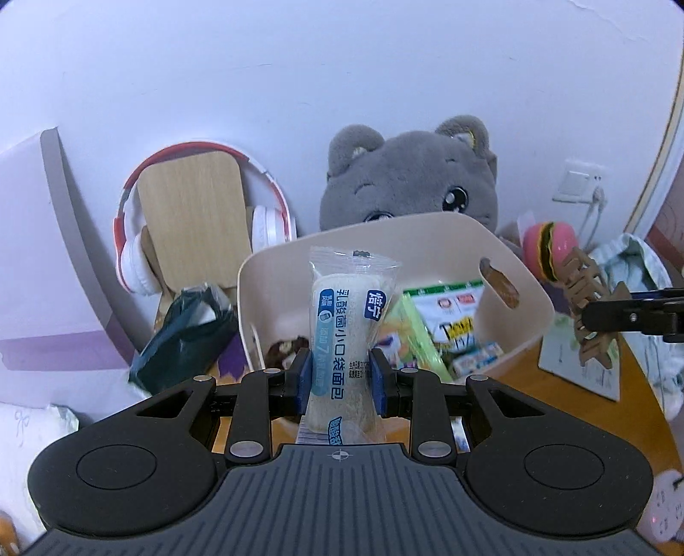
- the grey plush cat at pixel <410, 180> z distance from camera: 354 millimeters
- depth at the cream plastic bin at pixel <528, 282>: 322 millimeters
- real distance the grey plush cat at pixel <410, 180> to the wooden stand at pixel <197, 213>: 247 millimeters
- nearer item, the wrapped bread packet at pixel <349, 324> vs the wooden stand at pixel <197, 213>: The wrapped bread packet
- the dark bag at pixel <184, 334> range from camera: 304 millimeters
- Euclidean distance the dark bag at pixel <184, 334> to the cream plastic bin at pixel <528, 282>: 376 millimeters
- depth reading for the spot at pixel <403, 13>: 265 millimeters
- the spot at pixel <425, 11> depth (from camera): 265 millimeters
